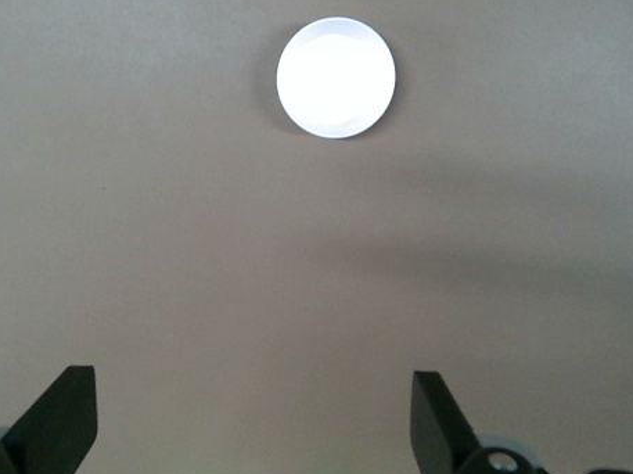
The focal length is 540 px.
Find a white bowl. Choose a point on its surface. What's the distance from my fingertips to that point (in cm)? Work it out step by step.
Where the fingertips would meet: pixel (254, 401), depth ≈ 16.4 cm
White bowl: pixel (334, 76), depth ≈ 57.9 cm
Ahead = object depth - fingertip depth = 57.9 - 16.4 = 41.5 cm
Right of the fingertips ≈ 6.0 cm
Down from the fingertips ≈ -19.3 cm
Straight-line distance = √(ahead² + right² + down²) = √(41.5² + 6.0² + (-19.3)²) = 46.2 cm
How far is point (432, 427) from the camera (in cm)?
12.7
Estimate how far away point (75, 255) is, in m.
0.640
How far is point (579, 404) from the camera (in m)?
0.650
